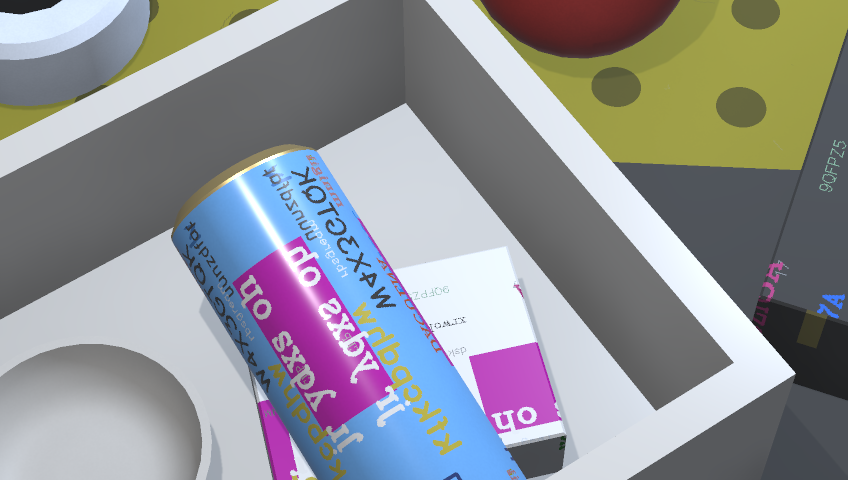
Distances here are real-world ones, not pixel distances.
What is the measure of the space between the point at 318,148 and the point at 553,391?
4.95 inches

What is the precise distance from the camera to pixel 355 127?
678 millimetres

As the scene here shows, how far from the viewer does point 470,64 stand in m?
0.611

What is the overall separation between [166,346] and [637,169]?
0.580 feet

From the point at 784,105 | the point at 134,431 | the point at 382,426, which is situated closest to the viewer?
the point at 382,426

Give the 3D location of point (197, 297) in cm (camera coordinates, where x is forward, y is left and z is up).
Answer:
(64.2, 7.7, -1.9)

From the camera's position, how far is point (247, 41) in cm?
60.9

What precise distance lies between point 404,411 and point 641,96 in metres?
0.193

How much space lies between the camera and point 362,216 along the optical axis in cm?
65.9

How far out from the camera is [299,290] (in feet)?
1.830

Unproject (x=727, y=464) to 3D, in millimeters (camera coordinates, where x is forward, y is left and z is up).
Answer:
(571, -91, -67)

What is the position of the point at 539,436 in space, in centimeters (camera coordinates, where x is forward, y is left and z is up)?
(58.3, -3.5, -6.0)

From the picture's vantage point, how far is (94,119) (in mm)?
593

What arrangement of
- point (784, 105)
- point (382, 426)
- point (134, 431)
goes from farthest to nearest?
point (784, 105)
point (134, 431)
point (382, 426)

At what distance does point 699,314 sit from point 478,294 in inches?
3.32

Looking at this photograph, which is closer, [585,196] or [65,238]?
[585,196]

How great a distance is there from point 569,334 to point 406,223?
0.070 metres

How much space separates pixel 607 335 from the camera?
62.3 cm

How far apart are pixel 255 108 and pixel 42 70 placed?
3.44 inches

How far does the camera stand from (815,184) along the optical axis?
2.011 feet

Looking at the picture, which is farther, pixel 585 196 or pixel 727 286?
pixel 727 286

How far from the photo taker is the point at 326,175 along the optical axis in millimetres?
582
